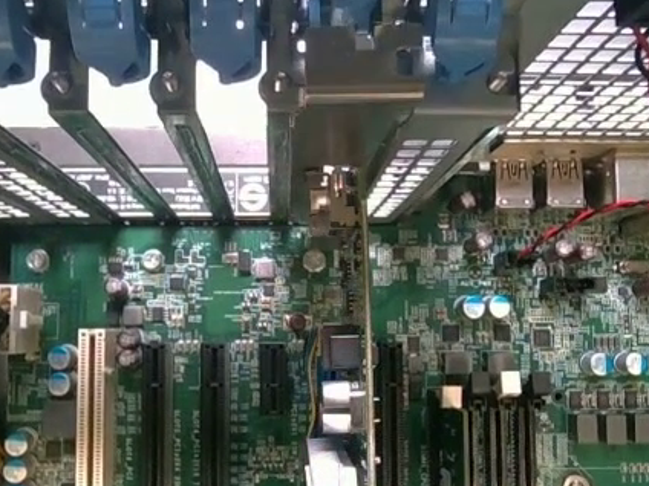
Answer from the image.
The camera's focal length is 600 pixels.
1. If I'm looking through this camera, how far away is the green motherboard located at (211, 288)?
Relative to the camera, the green motherboard located at (211, 288) sits at a depth of 21.7 cm.
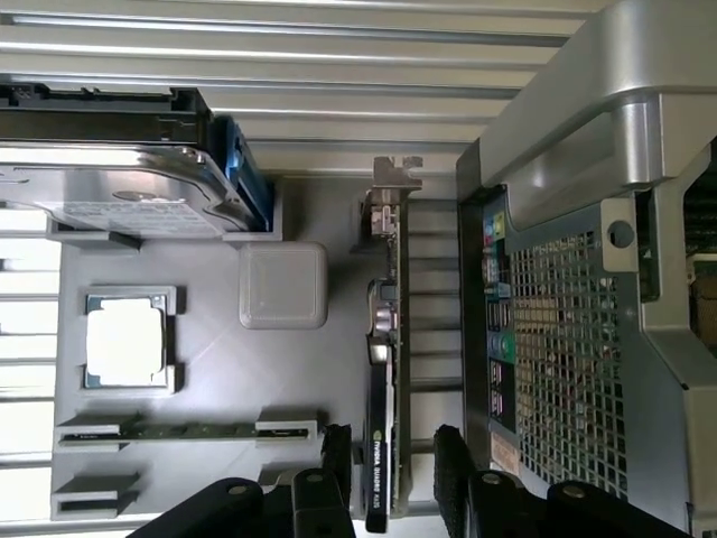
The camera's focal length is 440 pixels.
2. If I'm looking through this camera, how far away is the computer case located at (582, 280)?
Relative to the camera, the computer case located at (582, 280) sits at a depth of 17.3 cm.
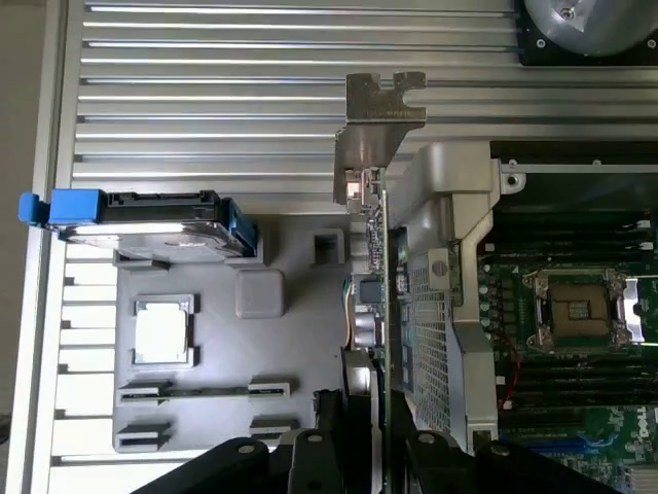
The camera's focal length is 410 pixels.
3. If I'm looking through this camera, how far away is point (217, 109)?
Relative to the camera, point (217, 109) sits at a depth of 41.1 cm.
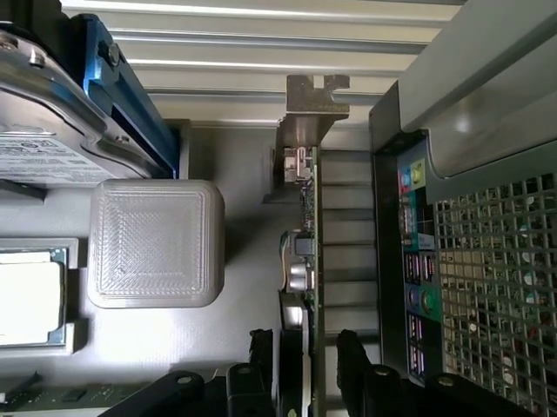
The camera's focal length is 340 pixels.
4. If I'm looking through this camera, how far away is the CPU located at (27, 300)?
Relative to the camera, the CPU located at (27, 300) sits at a depth of 18.9 cm.
